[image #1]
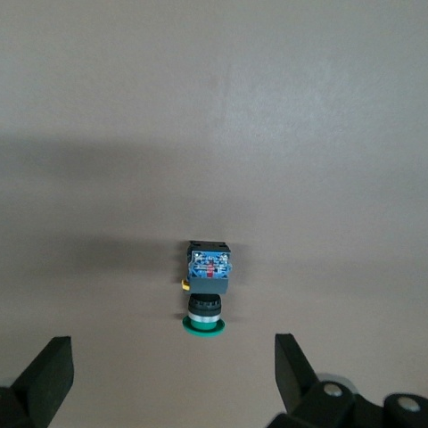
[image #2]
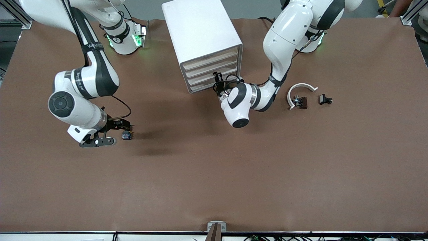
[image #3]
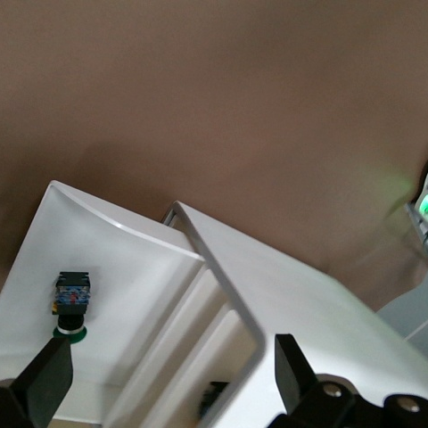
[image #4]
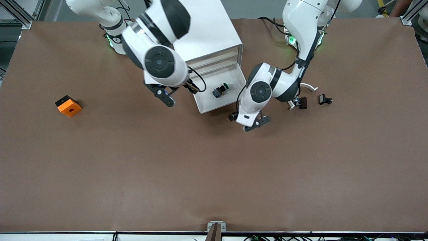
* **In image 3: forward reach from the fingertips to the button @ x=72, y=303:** 22.0 centimeters
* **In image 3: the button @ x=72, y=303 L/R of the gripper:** Left
